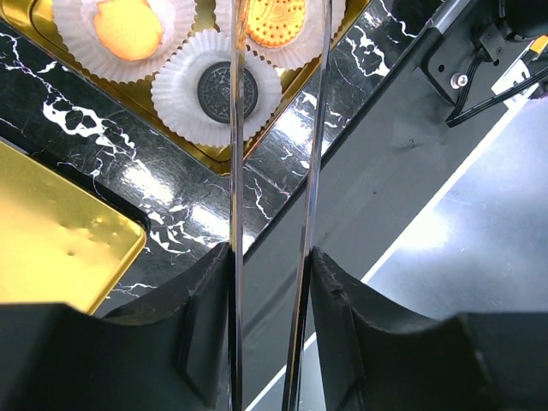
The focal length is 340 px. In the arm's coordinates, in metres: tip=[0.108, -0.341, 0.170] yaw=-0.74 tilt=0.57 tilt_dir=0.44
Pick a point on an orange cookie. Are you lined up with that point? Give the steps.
Orange cookie: pixel (275, 20)
Spot straight below the gripper: (230, 171)
Error right in the image ≈ 0.033 m
Error up in the image ≈ 0.117 m
Image right, in the arm's axes = (cos(yaw), sin(yaw)) = (cos(-0.74), sin(-0.74)) = (0.738, -0.674)
Image up, in the arm's axes = (-sin(yaw), cos(yaw)) = (0.674, 0.738)
Move = error right × image right + error up × image up = 0.033 × (0.738, -0.674) + 0.117 × (0.674, 0.738) = (0.103, 0.064) m
Goal = tip + move = (0.108, -0.341) + (0.103, 0.064) = (0.211, -0.277) m
Distance to move = √(0.103² + 0.064²) = 0.121 m
Lined up (within 0.02 m)? 0.121 ≥ 0.02, so no
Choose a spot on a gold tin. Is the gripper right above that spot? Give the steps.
Gold tin: pixel (67, 246)
Spot straight below the gripper: (230, 171)
Error right in the image ≈ -0.144 m
Error up in the image ≈ -0.060 m
Image right, in the arm's axes = (cos(yaw), sin(yaw)) = (cos(-0.74), sin(-0.74)) = (0.738, -0.674)
Image up, in the arm's axes = (-sin(yaw), cos(yaw)) = (0.674, 0.738)
Move = error right × image right + error up × image up = -0.144 × (0.738, -0.674) + (-0.060) × (0.674, 0.738) = (-0.147, 0.053) m
Goal = tip + move = (0.108, -0.341) + (-0.147, 0.053) = (-0.039, -0.288) m
Distance to move = √((-0.147)² + 0.053²) = 0.156 m
Lined up (within 0.02 m)? 0.156 ≥ 0.02, so no
